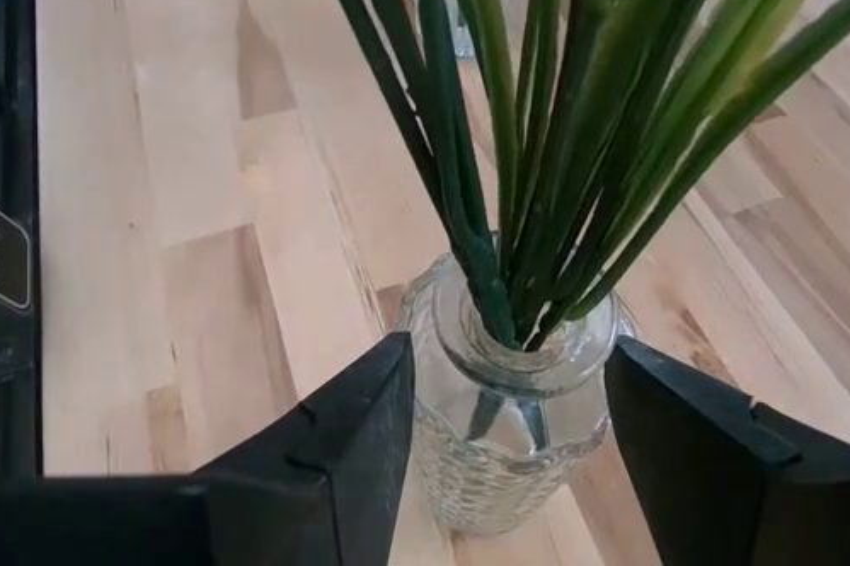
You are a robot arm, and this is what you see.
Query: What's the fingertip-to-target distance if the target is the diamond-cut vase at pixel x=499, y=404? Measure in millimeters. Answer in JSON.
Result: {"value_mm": 11}
